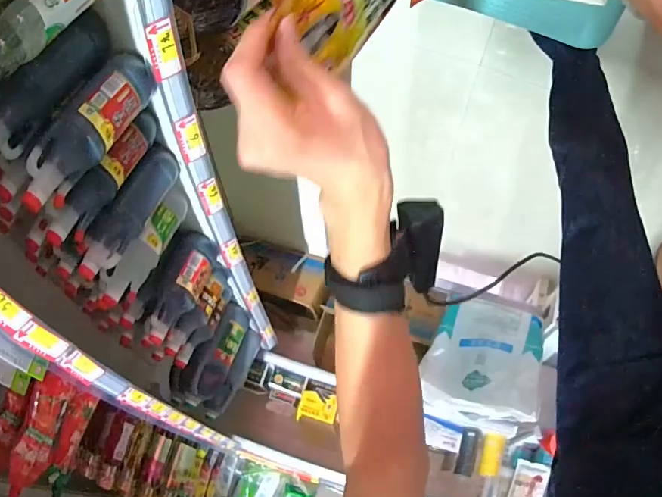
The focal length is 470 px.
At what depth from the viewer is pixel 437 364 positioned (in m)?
1.349

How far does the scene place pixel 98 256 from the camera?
0.630 metres

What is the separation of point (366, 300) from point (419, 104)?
1.084 metres

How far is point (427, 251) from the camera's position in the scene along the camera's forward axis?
0.343m

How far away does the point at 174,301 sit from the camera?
0.876 m

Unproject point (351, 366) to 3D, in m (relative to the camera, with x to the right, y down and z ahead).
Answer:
(0.013, 0.085, 0.333)

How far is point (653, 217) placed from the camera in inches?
41.22

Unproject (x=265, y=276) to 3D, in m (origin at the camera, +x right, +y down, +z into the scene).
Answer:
(-0.238, 0.095, 1.664)

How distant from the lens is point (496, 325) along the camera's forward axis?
4.374ft

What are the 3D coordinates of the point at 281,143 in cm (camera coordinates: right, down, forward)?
(-2.7, -5.2, 23.1)

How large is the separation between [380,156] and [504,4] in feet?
0.980

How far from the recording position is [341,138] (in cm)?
24.9

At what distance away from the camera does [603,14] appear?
1.296 feet

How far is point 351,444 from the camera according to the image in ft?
1.120
